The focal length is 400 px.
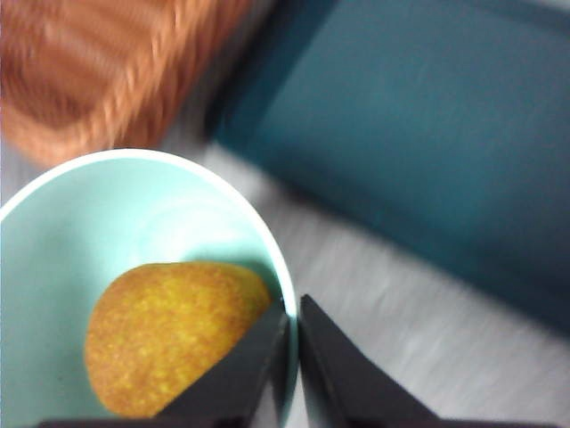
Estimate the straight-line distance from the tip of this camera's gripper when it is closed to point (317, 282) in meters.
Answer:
0.098

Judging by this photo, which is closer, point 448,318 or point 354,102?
point 448,318

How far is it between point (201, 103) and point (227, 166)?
51 millimetres

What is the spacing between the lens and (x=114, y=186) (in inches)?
5.67

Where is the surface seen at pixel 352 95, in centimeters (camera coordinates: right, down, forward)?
(3.6, -7.0, 24.2)

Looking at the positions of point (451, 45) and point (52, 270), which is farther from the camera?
point (451, 45)

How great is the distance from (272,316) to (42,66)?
12.02 inches

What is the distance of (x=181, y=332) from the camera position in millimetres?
125

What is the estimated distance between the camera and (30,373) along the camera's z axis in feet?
0.476

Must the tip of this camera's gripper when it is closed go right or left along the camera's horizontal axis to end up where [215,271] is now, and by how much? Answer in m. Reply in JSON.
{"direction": "left", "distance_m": 0.027}

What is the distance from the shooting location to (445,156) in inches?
8.61

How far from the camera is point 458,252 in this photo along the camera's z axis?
8.01 inches

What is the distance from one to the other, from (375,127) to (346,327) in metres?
0.114

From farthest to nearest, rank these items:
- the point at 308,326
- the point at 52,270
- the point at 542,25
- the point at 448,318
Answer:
the point at 542,25, the point at 448,318, the point at 52,270, the point at 308,326

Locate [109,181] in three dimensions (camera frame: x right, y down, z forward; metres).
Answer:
(-0.064, -0.011, 0.141)

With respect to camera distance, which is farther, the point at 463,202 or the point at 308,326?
the point at 463,202

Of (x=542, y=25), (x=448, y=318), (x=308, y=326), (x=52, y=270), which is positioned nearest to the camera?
(x=308, y=326)

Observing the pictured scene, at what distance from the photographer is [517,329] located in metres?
0.192

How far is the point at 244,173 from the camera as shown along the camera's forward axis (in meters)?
0.249

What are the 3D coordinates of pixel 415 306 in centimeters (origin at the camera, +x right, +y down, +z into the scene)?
(6.3, 4.8, 20.5)

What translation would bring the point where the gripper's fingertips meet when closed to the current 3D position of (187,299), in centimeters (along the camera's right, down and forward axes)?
(-3.5, -0.2, 0.6)

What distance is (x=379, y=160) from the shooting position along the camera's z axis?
0.744 feet

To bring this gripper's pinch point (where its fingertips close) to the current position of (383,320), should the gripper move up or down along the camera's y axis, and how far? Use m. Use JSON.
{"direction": "down", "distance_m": 0.026}

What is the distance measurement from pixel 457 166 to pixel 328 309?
0.103 m

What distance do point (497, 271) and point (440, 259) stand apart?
0.087 ft

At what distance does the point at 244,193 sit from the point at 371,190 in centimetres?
7.7

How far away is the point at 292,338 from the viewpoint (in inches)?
4.16
